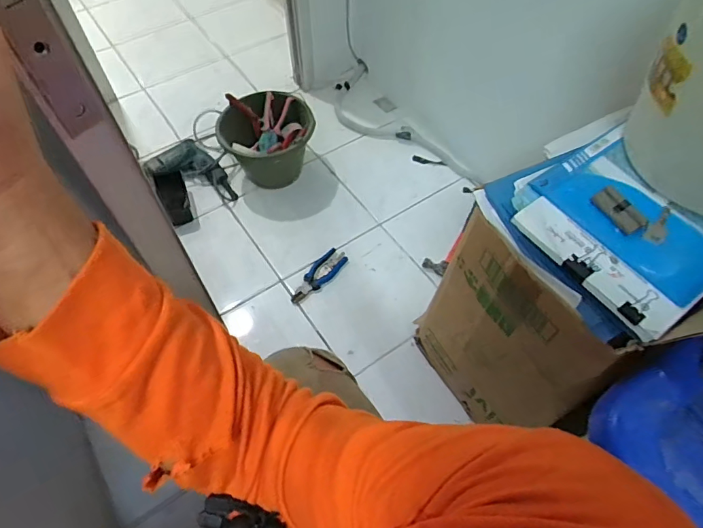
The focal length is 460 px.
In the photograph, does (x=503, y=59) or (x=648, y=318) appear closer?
(x=648, y=318)

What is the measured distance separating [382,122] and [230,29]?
77.5 centimetres

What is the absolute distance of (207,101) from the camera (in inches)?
60.08

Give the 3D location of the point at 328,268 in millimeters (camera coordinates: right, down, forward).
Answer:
(-55, 11, 1127)

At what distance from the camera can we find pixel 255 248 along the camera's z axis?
1.16 metres

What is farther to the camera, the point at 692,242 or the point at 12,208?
the point at 692,242

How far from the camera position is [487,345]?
71.6 cm

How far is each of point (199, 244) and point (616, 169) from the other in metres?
0.93

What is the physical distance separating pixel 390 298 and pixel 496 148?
1.418 feet

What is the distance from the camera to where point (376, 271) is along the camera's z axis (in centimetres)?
113.7

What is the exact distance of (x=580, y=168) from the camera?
0.63 m

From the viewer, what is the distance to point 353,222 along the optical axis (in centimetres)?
122.8

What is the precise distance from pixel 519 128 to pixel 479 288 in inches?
17.81

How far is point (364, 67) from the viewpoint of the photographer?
1527 mm

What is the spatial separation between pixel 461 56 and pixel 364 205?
0.44 metres

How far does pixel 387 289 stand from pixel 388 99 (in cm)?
69.5

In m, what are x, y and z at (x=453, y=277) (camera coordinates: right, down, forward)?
(0.167, 0.022, 0.756)

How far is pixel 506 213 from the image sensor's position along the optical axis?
61.5 centimetres

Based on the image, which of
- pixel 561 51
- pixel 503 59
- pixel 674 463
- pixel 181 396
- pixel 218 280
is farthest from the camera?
pixel 218 280

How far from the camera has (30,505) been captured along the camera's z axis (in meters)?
0.63

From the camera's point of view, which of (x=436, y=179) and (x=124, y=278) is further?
(x=436, y=179)

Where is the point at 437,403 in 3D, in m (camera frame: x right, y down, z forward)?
(0.175, 0.283, 0.941)

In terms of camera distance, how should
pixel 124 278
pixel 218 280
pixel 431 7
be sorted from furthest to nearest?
pixel 431 7 → pixel 218 280 → pixel 124 278
